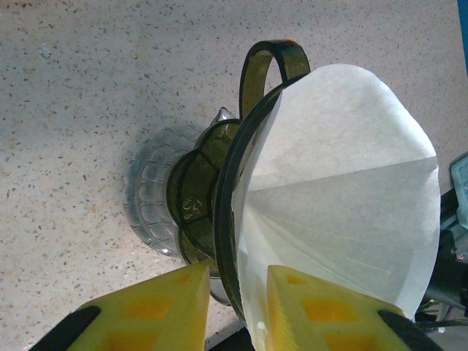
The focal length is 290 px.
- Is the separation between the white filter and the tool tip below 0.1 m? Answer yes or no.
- Yes.
